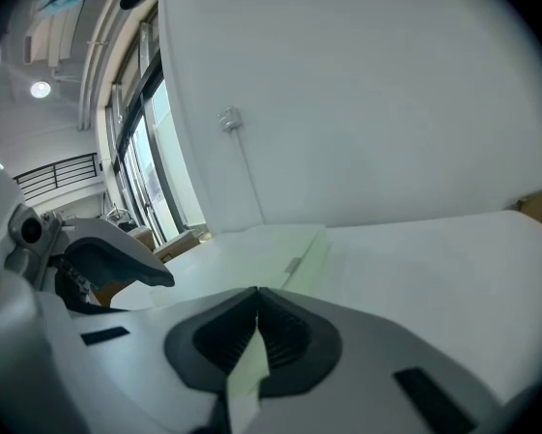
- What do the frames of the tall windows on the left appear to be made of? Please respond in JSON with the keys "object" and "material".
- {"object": "window frames", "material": "metal"}
- distance from camera to the small socket at [230, 116] in cm?
- 50.5 cm or so.
- Point [191, 259] or point [339, 101]: which one is nearer the camera?
- Point [339, 101].
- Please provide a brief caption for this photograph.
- Gripper camera view of a bright room
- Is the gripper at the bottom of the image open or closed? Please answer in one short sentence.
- The gripper appears to be closed.
